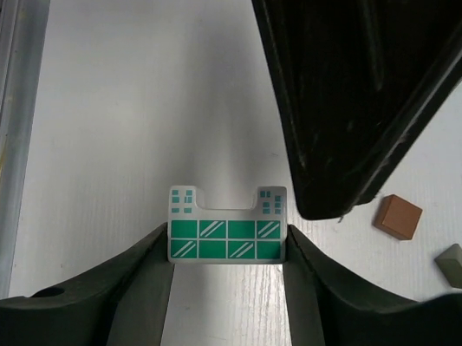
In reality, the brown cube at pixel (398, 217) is 32 mm wide.
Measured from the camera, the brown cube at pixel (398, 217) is 283 mm away.
